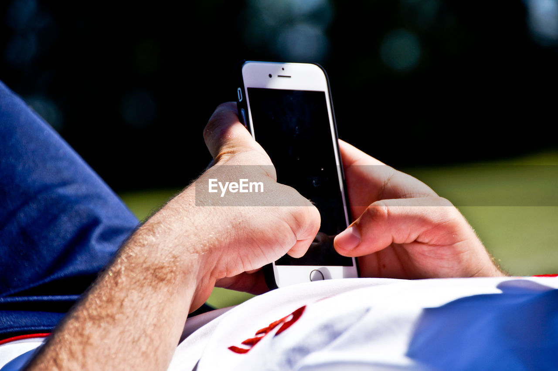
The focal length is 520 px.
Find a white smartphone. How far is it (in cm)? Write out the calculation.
Pixel: (298, 157)
Opposite edges: (275, 62), (327, 278)
Span in the image = sqrt((327 - 275)^2 + (278 - 62)^2) = 222 px
True span: about 13.2 cm
Distance from the camera = focal length * true span / span in the image = 520 * 13.2 / 222 = 30.9 cm
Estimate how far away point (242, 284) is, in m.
0.319
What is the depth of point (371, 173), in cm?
32.0
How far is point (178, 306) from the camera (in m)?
0.213
